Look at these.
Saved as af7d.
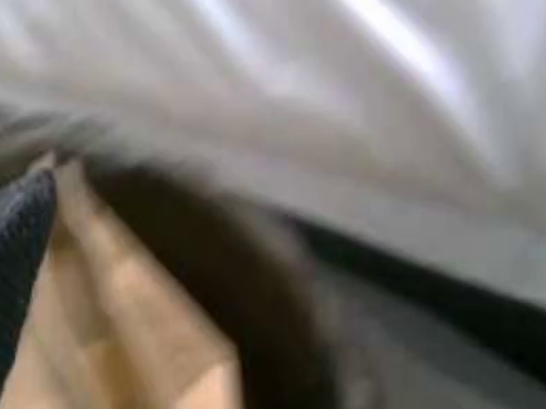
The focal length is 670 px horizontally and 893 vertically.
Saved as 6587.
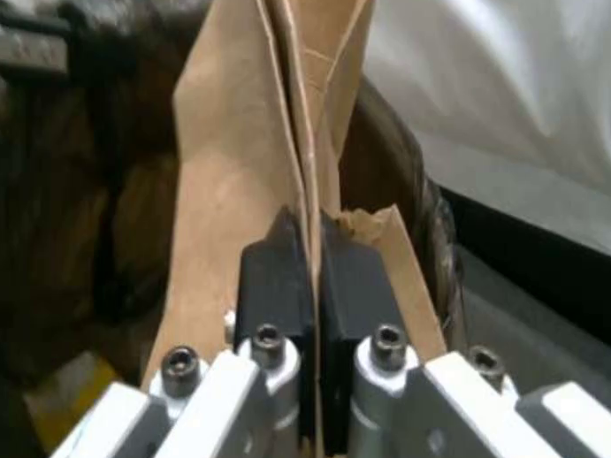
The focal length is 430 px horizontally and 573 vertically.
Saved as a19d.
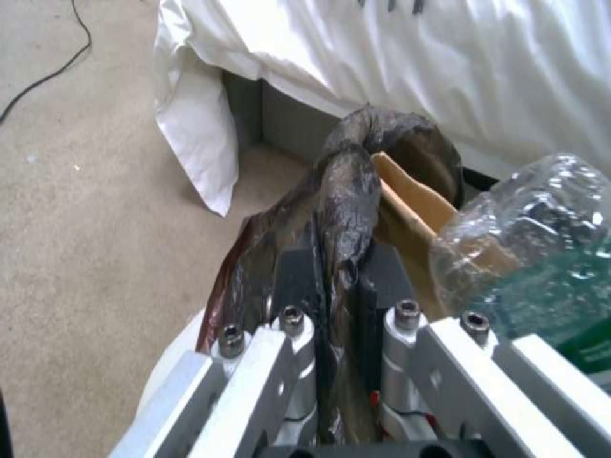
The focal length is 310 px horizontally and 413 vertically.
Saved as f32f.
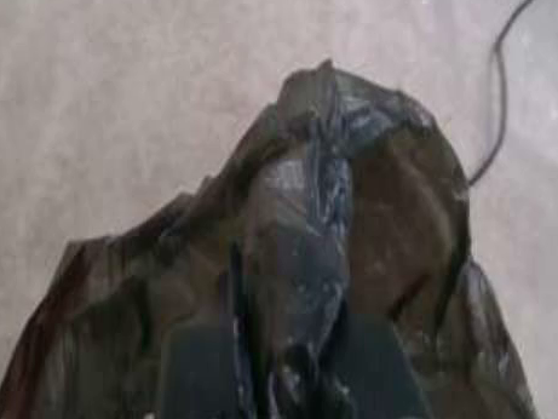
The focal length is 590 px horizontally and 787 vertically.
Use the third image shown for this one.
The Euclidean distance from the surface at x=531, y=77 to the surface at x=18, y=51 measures 157 cm.
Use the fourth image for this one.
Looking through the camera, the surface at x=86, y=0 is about 57 cm away.
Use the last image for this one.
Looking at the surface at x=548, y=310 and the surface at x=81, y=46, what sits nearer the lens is the surface at x=81, y=46.
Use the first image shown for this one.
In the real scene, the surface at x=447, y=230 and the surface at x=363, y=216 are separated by 7 cm, point to point.
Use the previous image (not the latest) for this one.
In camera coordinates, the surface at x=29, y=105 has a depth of 96 cm.
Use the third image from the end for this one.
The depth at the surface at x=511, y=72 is 36 cm.
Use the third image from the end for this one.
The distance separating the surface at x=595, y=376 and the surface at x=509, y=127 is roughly 21 cm.
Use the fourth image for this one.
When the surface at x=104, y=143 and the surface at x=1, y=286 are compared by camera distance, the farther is the surface at x=104, y=143.
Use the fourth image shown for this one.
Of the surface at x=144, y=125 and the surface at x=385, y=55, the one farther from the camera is the surface at x=385, y=55.
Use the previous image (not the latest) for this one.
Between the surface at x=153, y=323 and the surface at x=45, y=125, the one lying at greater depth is the surface at x=45, y=125.
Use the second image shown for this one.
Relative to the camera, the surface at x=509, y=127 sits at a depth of 38 cm.
